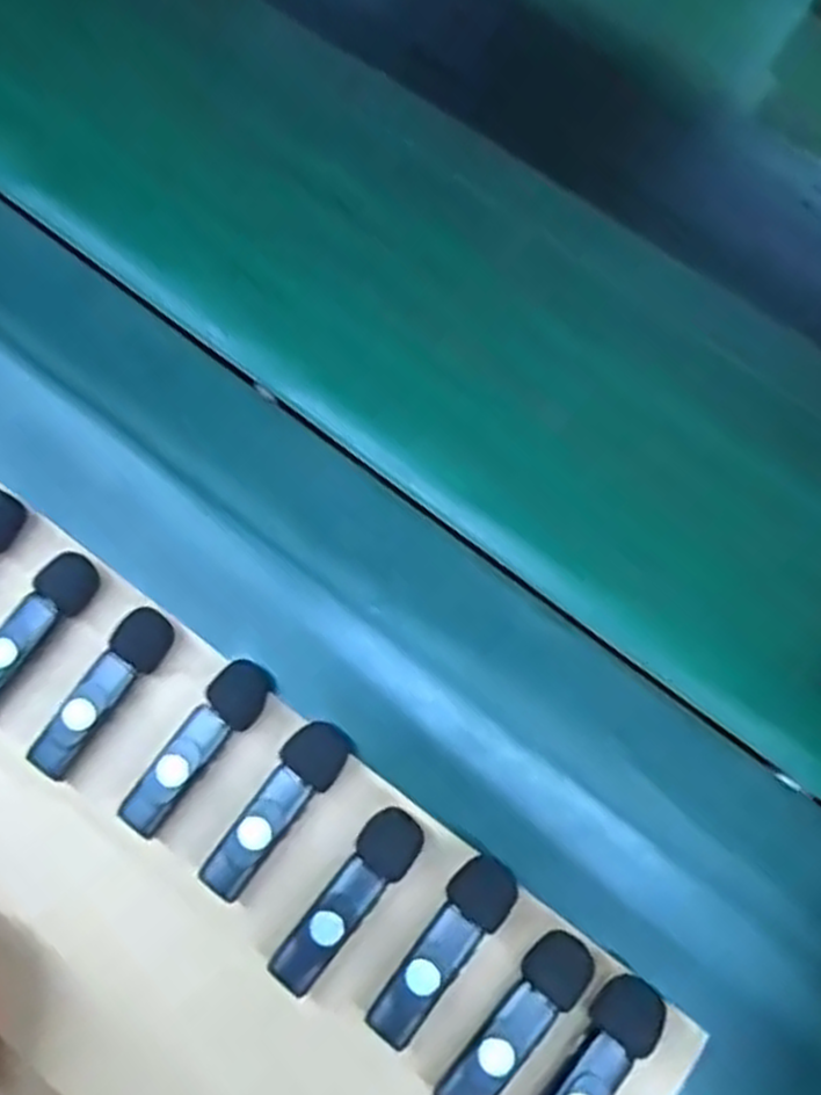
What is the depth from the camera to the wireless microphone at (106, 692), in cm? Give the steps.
Edge pixels: (161, 613), (46, 773)
True size across the view ≈ 6.7 cm
Size in pixels = √((161 - 46)² + (773 - 613)²) = 197 px
Focal length ≈ 900 px
Depth = focal length × true size / size in pixels = 900 × 6.7 / 197 = 30.6 cm
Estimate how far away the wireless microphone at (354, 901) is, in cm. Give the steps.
Edge pixels: (409, 815), (287, 988)
True size across the view ≈ 6.8 cm
Size in pixels = √((409 - 287)² + (988 - 815)²) = 212 px
Depth = focal length × true size / size in pixels = 900 × 6.8 / 212 = 28.9 cm
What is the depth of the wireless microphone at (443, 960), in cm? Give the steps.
Edge pixels: (504, 865), (376, 1033)
True size across the view ≈ 6.7 cm
Size in pixels = √((504 - 376)² + (1033 - 865)²) = 211 px
Depth = focal length × true size / size in pixels = 900 × 6.7 / 211 = 28.6 cm
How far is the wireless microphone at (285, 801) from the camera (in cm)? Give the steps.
Edge pixels: (338, 727), (206, 885)
True size across the view ≈ 6.8 cm
Size in pixels = √((338 - 206)² + (885 - 727)²) = 206 px
Depth = focal length × true size / size in pixels = 900 × 6.8 / 206 = 29.7 cm
